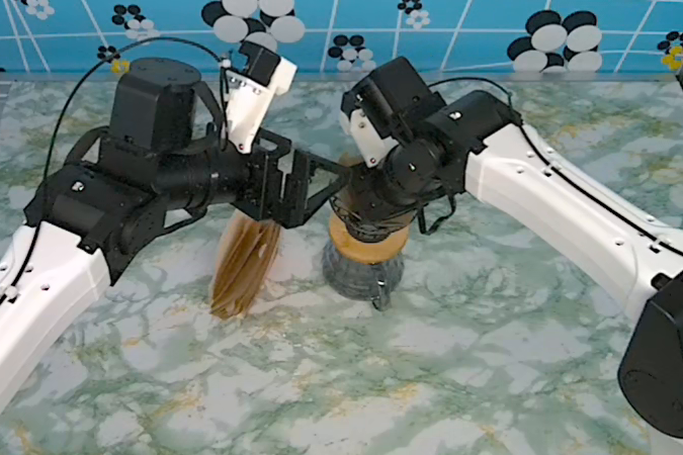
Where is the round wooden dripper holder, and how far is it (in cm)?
(368, 253), 90.4 cm
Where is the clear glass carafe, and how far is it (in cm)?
(374, 282), 89.9 cm
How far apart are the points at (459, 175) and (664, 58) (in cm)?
79.3
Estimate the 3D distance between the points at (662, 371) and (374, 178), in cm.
34.4
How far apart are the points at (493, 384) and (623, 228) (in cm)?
43.4
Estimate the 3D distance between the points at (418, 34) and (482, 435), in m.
0.63
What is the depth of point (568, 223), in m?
0.56
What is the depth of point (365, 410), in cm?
89.0
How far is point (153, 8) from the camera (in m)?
1.18
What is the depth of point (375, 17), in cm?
119.2
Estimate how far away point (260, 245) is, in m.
0.94
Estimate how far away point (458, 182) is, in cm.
64.0
